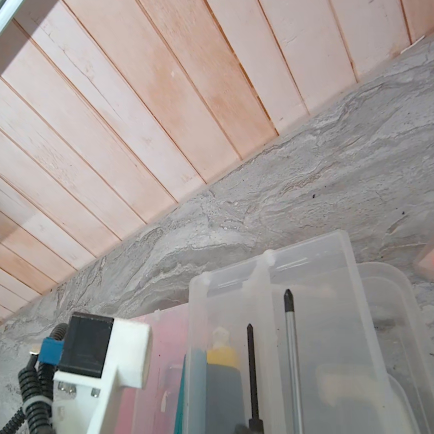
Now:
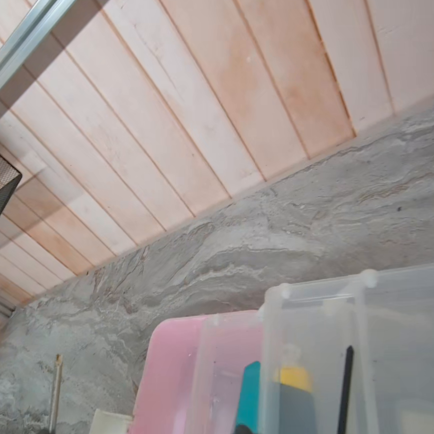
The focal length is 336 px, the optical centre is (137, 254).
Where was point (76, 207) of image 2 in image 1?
[31, 227]
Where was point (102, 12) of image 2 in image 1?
[31, 40]
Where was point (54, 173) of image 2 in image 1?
[5, 195]
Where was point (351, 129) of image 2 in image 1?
[274, 129]
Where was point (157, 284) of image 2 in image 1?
[114, 293]
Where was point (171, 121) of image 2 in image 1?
[110, 136]
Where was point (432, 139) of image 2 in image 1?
[336, 132]
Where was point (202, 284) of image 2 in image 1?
[154, 287]
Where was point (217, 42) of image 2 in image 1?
[142, 60]
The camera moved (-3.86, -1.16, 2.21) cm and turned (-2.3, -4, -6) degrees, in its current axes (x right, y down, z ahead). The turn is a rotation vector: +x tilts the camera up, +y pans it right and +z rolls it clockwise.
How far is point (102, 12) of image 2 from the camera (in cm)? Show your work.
Same point in image 1: (31, 40)
Lens distortion: small, but non-square pixels can throw off triangulation
Estimated depth ≈ 44.5 cm
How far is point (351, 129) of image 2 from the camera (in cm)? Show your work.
Same point in image 1: (274, 129)
Lens distortion: small, but non-square pixels can throw off triangulation
Estimated depth ≈ 49.2 cm
